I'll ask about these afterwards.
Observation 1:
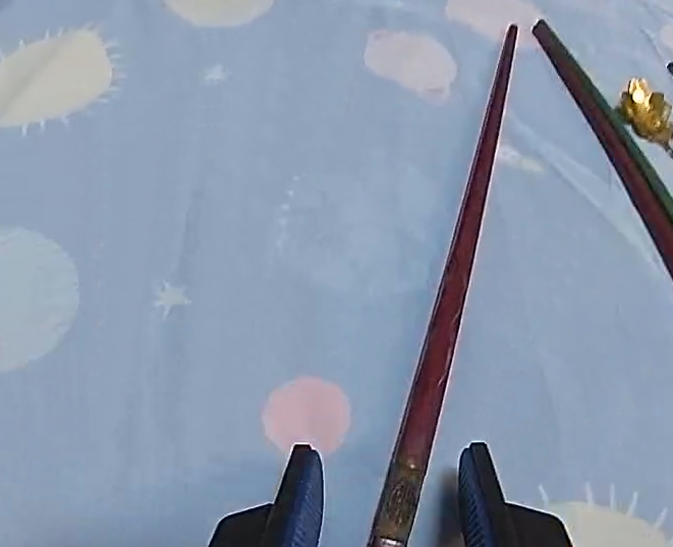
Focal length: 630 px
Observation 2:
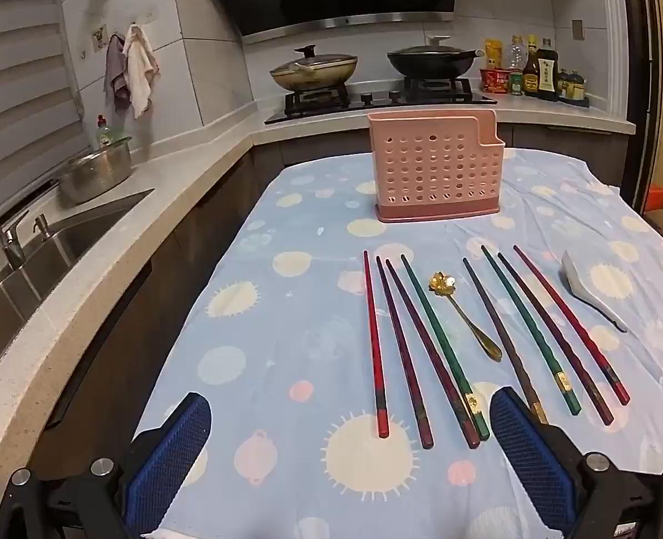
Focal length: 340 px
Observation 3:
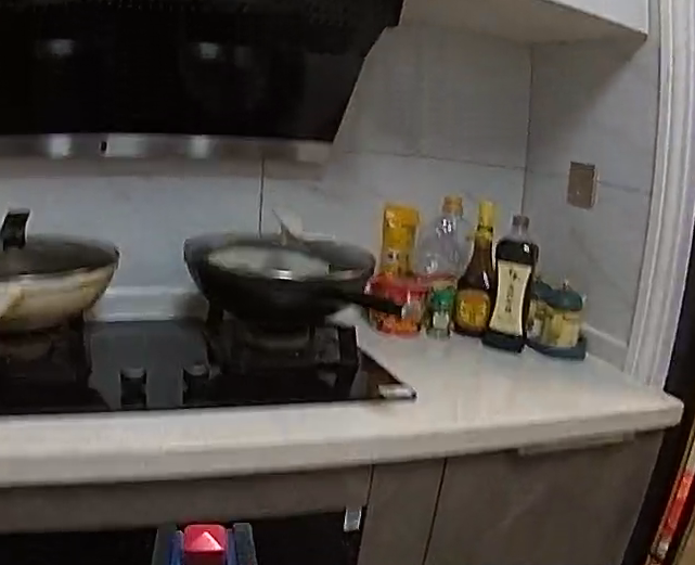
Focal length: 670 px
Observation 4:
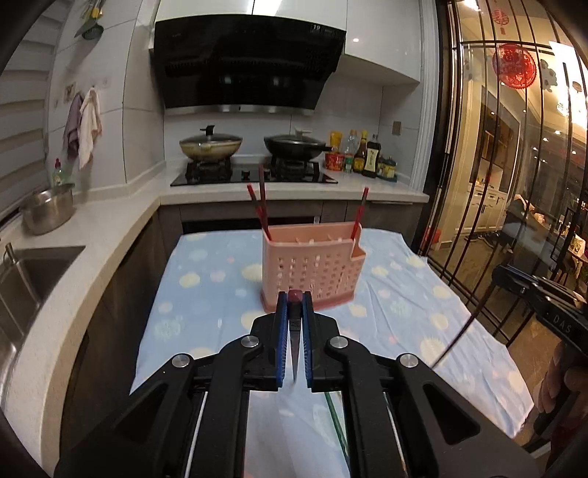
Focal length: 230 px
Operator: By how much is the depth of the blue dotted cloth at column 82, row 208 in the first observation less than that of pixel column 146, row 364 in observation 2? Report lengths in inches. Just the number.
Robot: 11
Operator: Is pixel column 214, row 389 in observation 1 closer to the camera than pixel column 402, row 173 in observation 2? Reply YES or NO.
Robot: YES
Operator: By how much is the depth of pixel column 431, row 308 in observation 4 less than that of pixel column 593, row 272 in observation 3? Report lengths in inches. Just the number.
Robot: 38
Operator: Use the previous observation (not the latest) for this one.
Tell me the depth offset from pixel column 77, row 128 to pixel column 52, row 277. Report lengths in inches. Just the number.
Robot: -9
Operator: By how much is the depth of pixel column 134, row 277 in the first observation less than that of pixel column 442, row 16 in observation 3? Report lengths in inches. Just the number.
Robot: 47
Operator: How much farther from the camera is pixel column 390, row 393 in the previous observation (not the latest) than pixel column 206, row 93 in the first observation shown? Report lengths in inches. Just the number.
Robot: 33
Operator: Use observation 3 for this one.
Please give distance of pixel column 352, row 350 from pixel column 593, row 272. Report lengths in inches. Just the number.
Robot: 24
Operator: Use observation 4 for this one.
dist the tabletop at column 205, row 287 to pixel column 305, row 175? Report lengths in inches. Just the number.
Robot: 32
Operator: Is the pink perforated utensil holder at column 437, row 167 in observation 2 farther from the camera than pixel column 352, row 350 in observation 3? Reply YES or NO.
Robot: NO
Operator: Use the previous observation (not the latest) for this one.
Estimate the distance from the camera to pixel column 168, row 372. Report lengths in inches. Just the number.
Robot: 40
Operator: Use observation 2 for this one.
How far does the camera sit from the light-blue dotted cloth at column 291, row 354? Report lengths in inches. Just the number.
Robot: 12
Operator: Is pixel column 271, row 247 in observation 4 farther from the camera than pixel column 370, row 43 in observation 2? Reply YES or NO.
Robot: NO
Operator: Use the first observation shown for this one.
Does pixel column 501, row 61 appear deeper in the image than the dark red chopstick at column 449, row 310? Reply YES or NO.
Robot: YES
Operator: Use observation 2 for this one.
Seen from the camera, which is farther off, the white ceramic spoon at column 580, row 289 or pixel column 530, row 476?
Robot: white ceramic spoon at column 580, row 289
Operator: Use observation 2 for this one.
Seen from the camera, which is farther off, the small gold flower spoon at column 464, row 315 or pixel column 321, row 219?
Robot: pixel column 321, row 219
